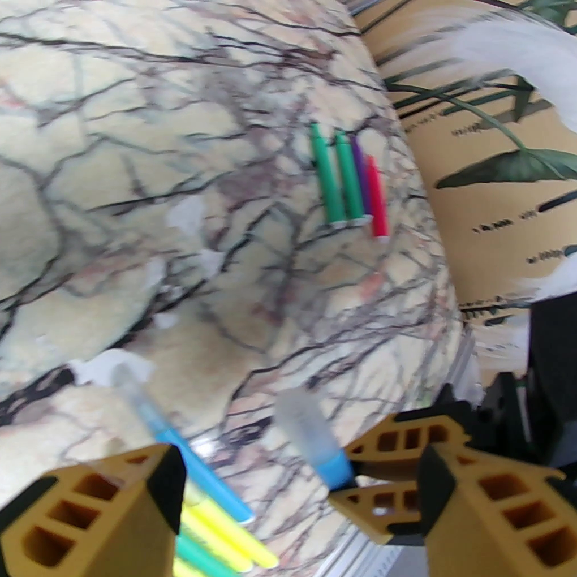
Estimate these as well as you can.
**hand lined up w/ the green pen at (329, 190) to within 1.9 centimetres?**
No

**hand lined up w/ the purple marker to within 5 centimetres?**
No

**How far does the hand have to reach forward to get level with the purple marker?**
39.1 centimetres

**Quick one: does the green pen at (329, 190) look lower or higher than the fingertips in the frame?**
Higher

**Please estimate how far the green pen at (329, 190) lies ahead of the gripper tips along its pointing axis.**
31.3 centimetres

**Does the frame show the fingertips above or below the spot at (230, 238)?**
Below

